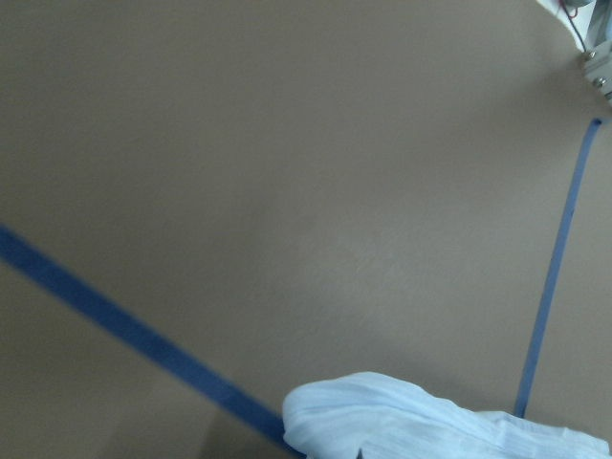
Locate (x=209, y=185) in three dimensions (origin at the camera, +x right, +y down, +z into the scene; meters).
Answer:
(-0.046, -0.022, 0.211)

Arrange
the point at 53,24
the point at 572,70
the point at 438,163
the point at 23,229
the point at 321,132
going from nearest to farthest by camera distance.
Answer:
the point at 23,229
the point at 53,24
the point at 321,132
the point at 438,163
the point at 572,70

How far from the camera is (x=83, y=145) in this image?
7.47 inches

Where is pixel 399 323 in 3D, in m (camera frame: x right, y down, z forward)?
(0.050, 0.050, 0.242)

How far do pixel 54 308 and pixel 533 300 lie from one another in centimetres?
28.0

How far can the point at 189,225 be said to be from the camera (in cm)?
20.2

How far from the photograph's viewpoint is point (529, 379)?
0.911ft

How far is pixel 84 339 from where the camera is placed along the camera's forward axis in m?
0.169

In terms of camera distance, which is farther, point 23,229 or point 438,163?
point 438,163

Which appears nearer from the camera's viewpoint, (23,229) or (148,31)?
(23,229)

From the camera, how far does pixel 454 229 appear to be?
0.280m

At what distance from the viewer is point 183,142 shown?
0.211m

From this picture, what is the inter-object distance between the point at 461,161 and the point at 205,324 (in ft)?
0.665

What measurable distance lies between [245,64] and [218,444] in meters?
0.186

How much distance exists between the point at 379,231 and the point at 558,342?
157 mm

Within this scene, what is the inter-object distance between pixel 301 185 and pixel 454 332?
0.124 metres

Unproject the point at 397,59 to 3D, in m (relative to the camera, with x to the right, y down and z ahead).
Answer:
(0.060, -0.114, 0.294)

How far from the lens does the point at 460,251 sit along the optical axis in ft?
0.914

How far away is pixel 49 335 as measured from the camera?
167 mm

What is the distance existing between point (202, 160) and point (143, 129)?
0.029 meters

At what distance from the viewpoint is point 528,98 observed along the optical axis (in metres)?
0.353

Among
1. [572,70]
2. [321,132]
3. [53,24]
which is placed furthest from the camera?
[572,70]

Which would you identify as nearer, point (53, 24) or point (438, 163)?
point (53, 24)
